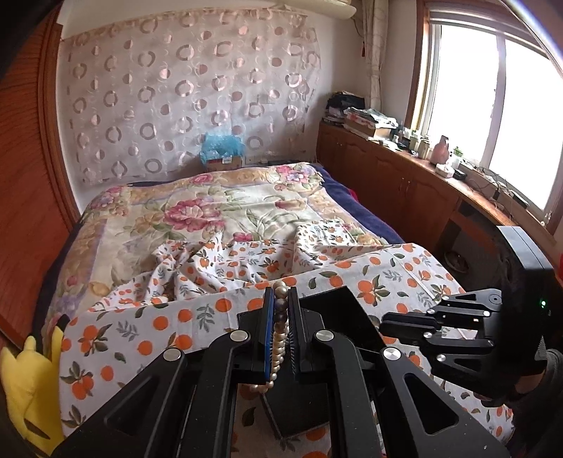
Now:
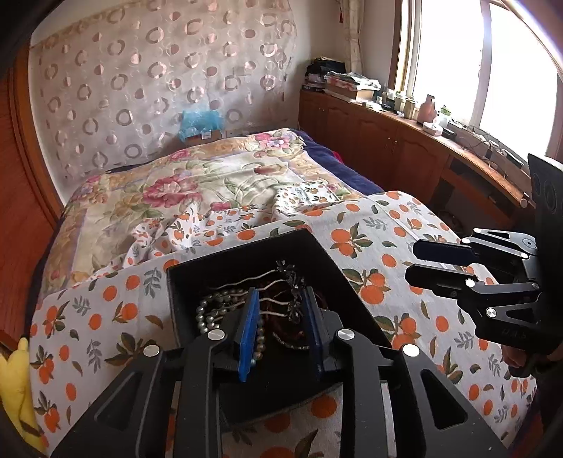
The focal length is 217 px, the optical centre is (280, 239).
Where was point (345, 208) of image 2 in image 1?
[369, 261]
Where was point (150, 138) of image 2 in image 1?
[171, 155]
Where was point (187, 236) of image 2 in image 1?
[212, 264]
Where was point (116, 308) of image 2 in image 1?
[169, 338]
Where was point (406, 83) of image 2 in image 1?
[422, 122]
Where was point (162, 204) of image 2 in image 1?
[185, 227]
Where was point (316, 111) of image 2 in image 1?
[334, 145]
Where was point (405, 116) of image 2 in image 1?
[419, 156]
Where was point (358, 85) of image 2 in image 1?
[376, 123]
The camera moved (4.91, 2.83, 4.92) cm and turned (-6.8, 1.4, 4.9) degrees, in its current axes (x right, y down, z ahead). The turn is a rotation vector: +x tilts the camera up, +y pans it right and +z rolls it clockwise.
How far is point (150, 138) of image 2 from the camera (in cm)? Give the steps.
In image 1: (171, 155)
Lens distortion: too large to triangulate
Estimated depth ≈ 142.7 cm
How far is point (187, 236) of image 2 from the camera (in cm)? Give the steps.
In image 1: (212, 264)
Lens distortion: too large to triangulate
Estimated depth ≈ 58.1 cm
